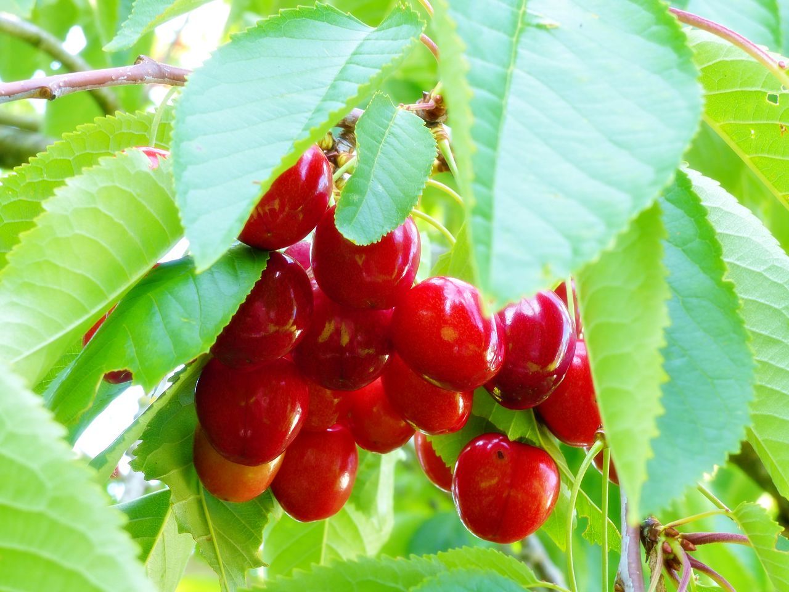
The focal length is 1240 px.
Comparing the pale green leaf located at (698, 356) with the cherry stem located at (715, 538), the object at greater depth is the cherry stem.
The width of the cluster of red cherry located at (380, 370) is 8.3 cm.
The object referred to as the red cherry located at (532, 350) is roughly 2.6 cm long.
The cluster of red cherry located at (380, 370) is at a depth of 27.4 cm.
